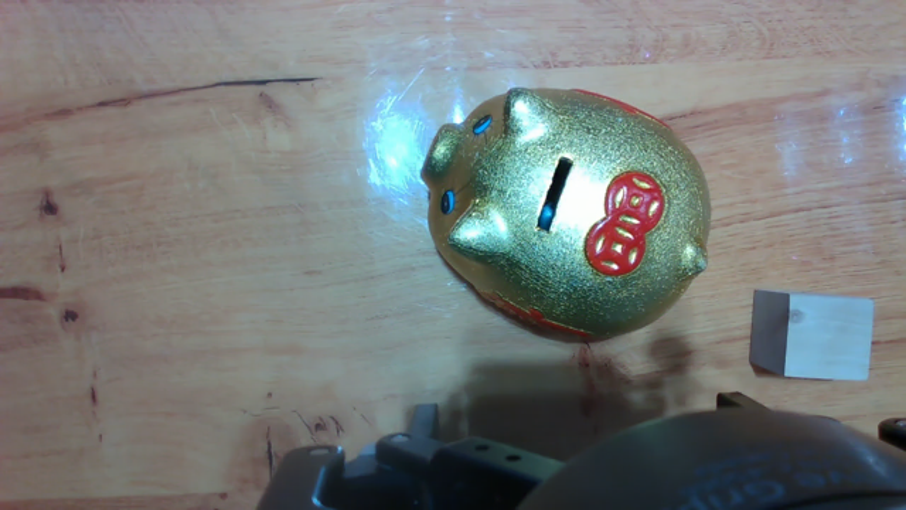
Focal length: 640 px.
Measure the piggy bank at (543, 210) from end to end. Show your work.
True size ≈ 14.8 cm
Edges: (429, 201), (707, 223)
Apparent size = √((707 - 429)² + (223 - 201)²) = 279 px
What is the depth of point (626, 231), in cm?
30.3
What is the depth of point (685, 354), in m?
0.429
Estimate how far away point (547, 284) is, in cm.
31.8
